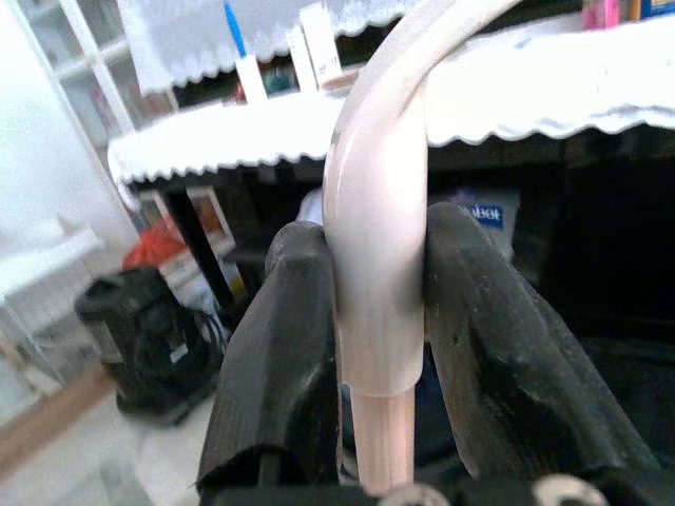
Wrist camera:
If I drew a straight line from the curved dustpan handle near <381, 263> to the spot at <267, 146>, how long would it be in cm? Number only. 78.9
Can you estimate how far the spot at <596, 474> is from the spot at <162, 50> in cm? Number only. 135.9
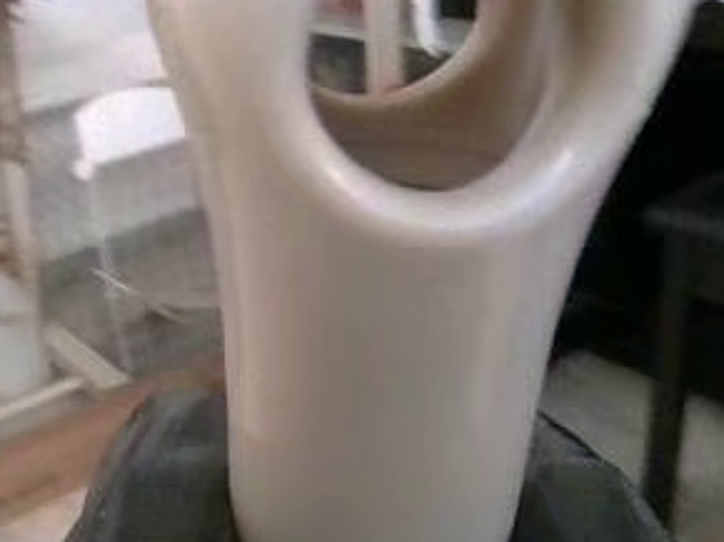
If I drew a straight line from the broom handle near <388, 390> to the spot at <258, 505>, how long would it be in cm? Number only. 1.4
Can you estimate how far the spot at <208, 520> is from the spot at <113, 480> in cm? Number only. 1.0
